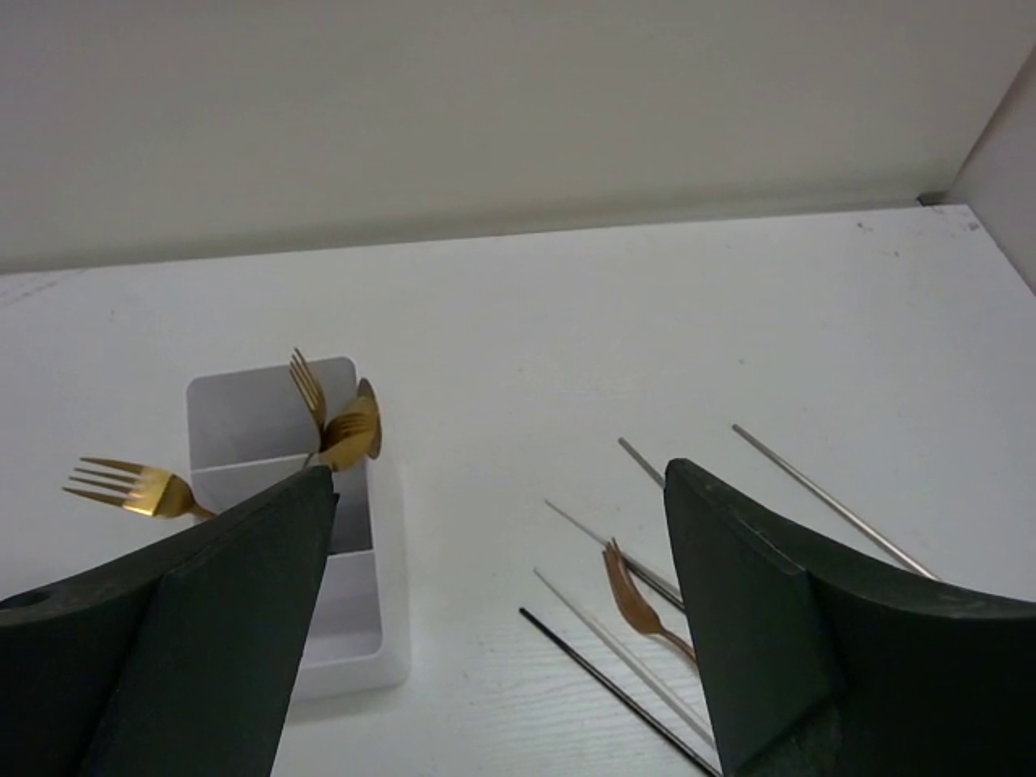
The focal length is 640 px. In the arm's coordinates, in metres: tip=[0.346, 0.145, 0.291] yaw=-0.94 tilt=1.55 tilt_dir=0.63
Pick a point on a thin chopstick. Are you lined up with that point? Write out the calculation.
Thin chopstick: at (567, 648)
Going straight down, the gripper lands at: (542, 723)
Error right in the picture ~ 0.016 m
Error up in the picture ~ 0.040 m
Picture right, in the arm's axes = (cos(yaw), sin(yaw)) = (cos(-0.94), sin(-0.94)) = (0.590, -0.808)
Picture up, in the arm's axes = (-sin(yaw), cos(yaw)) = (0.808, 0.590)
Move = error right * picture right + error up * picture up = 0.016 * (0.590, -0.808) + 0.040 * (0.808, 0.590) = (0.042, 0.011) m
New position = tip + move = (0.346, 0.145) + (0.042, 0.011) = (0.388, 0.156) m
Length of the move = sqrt(0.042**2 + 0.011**2) = 0.043 m
Lined up (within 0.02 m)? 0.043 >= 0.02, so no
